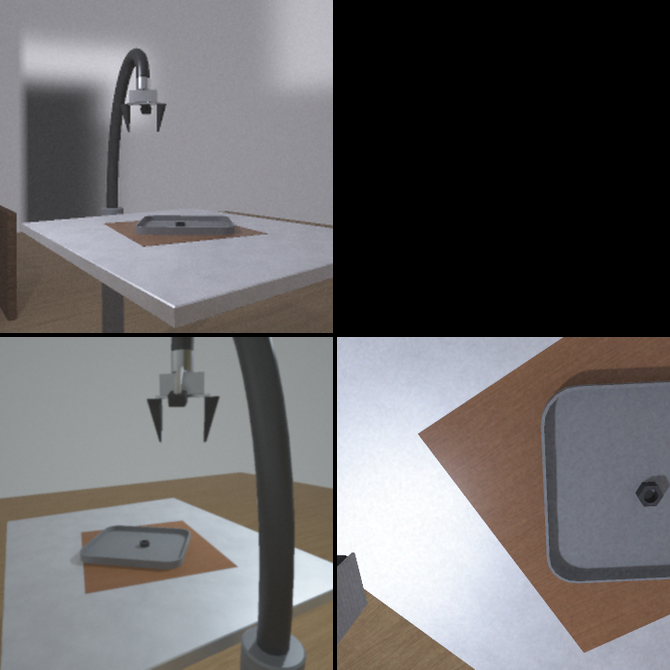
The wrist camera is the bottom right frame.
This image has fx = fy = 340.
From the hand's current position, the nut is to the right.
To be level with the nut, the gripper must still advance 296 millimeters.
